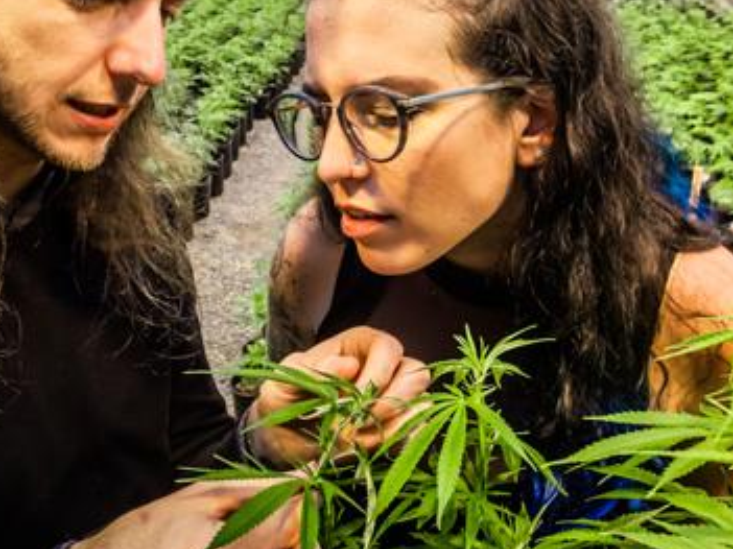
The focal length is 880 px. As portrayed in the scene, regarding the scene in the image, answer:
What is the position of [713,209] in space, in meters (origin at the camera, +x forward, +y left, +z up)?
(4.12, -1.56, 0.30)

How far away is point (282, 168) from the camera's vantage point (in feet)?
20.0

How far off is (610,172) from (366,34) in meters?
0.44

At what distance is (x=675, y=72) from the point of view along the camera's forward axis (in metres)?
5.36

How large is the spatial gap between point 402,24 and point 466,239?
14.5 inches

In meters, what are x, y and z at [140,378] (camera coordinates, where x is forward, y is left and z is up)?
(1.14, 0.30, -0.14)

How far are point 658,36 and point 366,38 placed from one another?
225 inches

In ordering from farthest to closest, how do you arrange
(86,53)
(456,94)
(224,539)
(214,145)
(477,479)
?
(214,145), (456,94), (86,53), (477,479), (224,539)

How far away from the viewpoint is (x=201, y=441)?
51.6 inches

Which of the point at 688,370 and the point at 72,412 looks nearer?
the point at 72,412

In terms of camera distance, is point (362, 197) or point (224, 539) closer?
point (224, 539)

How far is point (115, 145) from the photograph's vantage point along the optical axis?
3.95 ft

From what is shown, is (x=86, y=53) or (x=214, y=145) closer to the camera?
(x=86, y=53)

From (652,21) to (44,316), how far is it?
21.6 ft

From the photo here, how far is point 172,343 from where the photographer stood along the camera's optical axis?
1.21 metres

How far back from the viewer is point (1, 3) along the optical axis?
35.9 inches

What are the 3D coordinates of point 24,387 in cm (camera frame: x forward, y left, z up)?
(101, 41, -13)

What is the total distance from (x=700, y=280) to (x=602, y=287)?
0.17m

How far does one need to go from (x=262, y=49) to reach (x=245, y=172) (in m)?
1.63

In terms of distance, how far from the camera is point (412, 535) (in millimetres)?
698

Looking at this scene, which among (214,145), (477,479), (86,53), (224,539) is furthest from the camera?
(214,145)

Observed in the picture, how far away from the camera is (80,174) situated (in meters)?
1.14

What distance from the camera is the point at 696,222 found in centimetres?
159
